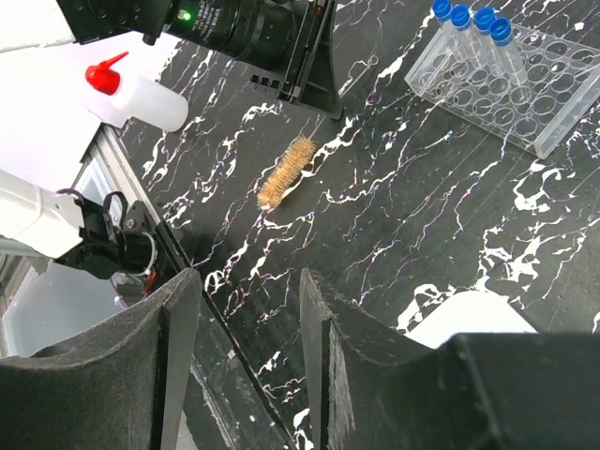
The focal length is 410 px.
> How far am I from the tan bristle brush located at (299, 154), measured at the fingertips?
32.6 cm
